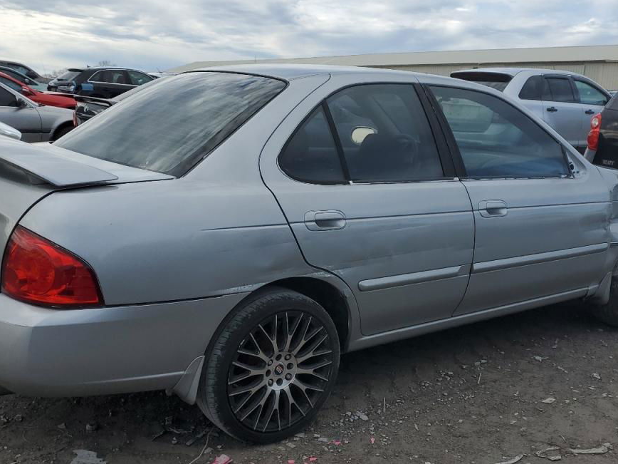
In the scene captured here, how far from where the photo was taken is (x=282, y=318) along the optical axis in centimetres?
300

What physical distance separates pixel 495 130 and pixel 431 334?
4.52 ft

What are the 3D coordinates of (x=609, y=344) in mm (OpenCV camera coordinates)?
(1965, 736, 4595)

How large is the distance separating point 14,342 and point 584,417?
2.73m

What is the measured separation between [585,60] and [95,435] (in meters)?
34.2

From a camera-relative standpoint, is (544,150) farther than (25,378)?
Yes

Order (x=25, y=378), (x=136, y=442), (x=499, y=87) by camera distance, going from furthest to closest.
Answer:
1. (x=499, y=87)
2. (x=136, y=442)
3. (x=25, y=378)

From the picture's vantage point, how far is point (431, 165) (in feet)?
11.9

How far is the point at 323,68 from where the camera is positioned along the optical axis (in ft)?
11.8

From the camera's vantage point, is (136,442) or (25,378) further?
(136,442)

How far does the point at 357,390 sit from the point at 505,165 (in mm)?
1497

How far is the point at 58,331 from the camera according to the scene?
2.48 m

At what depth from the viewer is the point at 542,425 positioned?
11.4ft

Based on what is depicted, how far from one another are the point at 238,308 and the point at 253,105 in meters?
0.92

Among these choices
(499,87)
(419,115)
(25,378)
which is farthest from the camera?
(499,87)

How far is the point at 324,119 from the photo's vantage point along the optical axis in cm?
327

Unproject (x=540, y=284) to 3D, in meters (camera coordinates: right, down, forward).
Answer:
(1.34, 0.30, 4.08)

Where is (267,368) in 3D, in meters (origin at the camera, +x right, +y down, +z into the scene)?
(-0.18, 0.58, 3.01)

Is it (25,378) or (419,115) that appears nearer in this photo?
(25,378)

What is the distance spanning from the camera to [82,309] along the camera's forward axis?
8.24ft

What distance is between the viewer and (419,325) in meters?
3.61

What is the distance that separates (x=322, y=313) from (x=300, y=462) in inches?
25.5

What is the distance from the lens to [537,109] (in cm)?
1064
